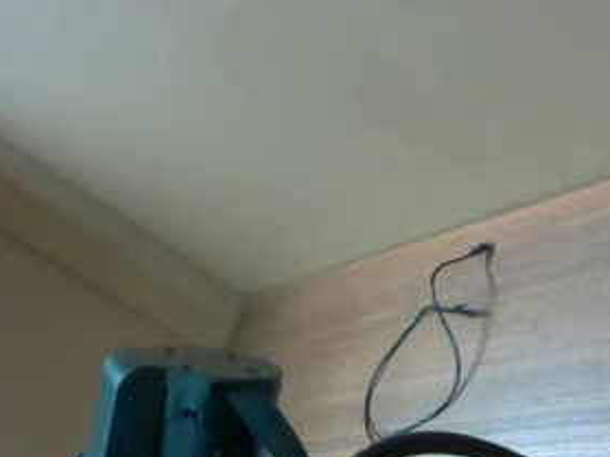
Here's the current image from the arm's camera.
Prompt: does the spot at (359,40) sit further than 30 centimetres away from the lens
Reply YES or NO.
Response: YES.

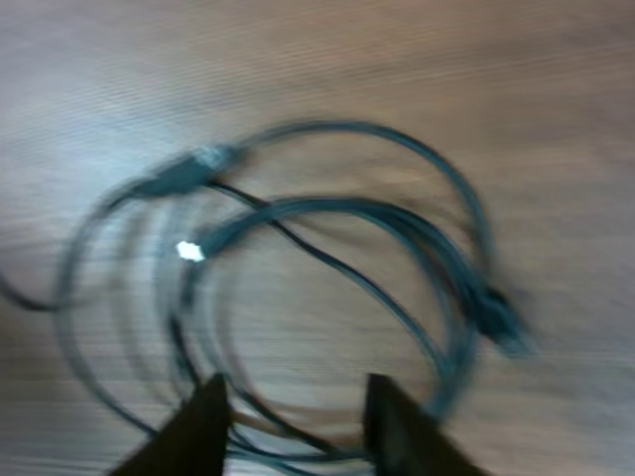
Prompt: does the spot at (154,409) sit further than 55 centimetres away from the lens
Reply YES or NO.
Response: NO.

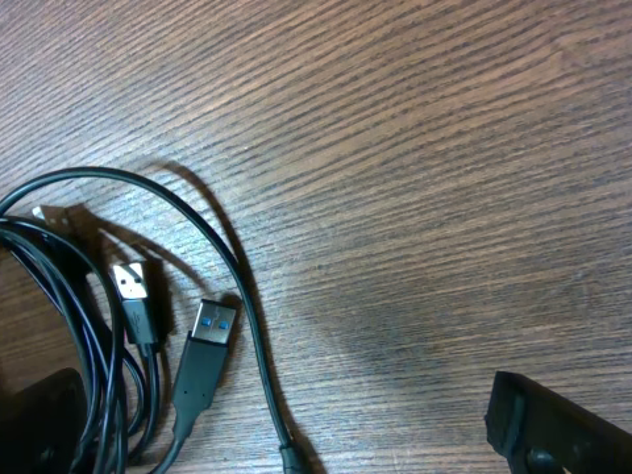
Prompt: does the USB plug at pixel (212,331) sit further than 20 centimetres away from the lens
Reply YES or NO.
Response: NO.

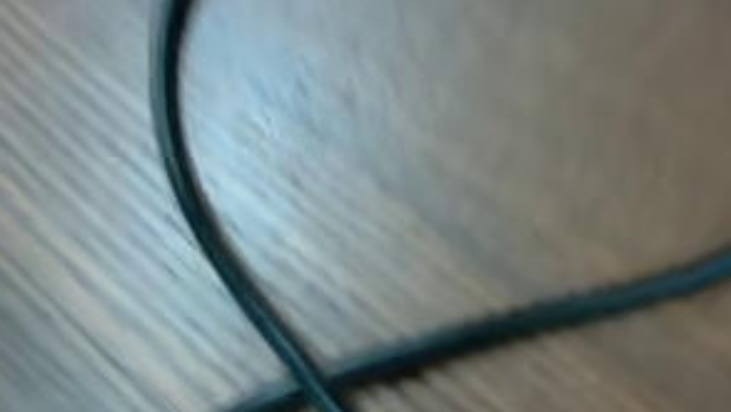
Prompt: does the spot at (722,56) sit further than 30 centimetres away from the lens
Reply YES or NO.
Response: NO.

